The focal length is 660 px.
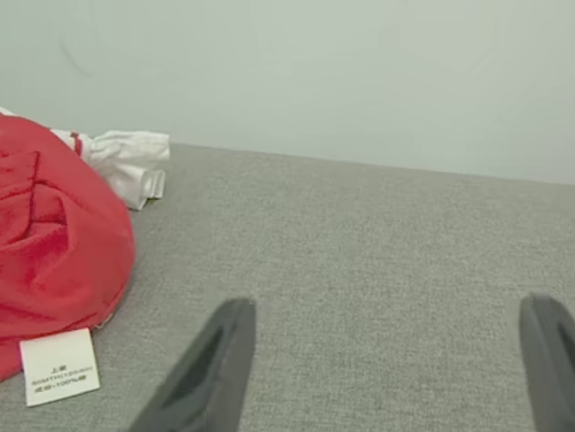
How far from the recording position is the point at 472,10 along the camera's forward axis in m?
0.59

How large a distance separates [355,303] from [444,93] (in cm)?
37.9

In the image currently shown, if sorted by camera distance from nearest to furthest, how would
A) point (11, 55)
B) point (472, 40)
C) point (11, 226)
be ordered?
point (11, 226) → point (472, 40) → point (11, 55)

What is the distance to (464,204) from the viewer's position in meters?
0.41

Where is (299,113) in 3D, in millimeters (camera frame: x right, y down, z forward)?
(15, -99, 657)

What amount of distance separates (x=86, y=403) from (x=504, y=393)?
0.17m

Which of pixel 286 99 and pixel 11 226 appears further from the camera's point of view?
pixel 286 99

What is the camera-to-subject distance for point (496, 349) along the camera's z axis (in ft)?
0.90

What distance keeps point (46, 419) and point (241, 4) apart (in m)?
0.47

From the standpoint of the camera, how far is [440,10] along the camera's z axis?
1.968 ft

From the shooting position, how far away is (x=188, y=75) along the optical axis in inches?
26.05

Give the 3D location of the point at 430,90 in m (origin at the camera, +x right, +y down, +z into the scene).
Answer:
(0.139, -0.120, 0.628)

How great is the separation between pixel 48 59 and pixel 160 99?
11.1 centimetres

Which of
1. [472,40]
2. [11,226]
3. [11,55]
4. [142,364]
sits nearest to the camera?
[142,364]

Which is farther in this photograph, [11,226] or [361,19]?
[361,19]

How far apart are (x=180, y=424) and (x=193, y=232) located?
0.29 m

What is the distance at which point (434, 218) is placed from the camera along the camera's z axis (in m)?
0.39

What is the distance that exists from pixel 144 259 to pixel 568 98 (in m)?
0.46

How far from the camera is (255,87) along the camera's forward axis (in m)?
0.66

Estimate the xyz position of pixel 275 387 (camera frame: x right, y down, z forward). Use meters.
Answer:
(-0.005, 0.069, 0.257)

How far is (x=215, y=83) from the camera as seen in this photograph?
0.66 metres

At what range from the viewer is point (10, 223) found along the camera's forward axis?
0.976ft

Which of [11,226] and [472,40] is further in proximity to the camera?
[472,40]
